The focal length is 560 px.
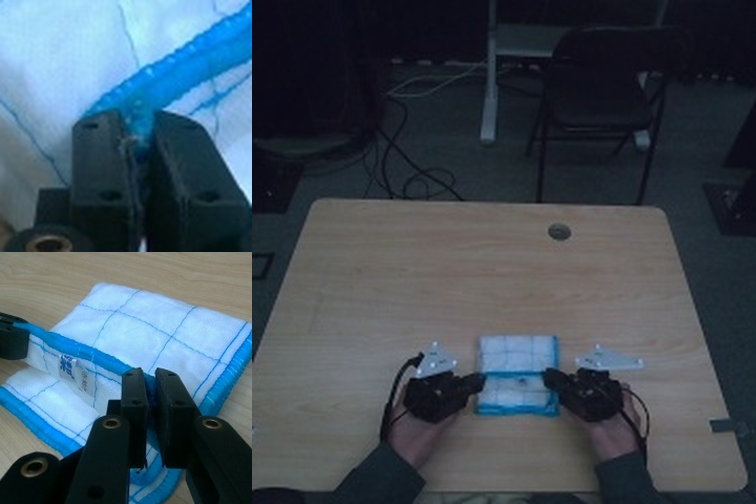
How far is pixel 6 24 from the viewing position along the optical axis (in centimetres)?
12.7

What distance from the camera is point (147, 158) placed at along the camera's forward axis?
97 millimetres

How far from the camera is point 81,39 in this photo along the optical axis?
132mm

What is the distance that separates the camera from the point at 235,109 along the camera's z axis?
0.431 feet

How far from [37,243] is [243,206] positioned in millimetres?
28

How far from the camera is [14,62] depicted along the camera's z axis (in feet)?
0.401

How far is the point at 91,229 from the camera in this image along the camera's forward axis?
0.077 meters

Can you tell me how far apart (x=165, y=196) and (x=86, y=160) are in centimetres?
1.4

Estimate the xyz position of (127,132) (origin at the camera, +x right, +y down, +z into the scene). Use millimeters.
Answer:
(0, 1, 99)

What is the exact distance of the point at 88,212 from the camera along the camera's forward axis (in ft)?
0.253

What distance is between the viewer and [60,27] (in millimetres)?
131

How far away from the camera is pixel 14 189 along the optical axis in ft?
0.398

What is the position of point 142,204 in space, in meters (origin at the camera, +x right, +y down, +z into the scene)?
(0.003, 0.013, 0.094)

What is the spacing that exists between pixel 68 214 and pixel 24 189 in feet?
0.111

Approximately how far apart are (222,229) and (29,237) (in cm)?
2.6

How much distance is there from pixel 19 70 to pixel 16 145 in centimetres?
1.9

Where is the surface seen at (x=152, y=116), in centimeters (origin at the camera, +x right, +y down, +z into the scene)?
(0.5, -0.2, 10.4)
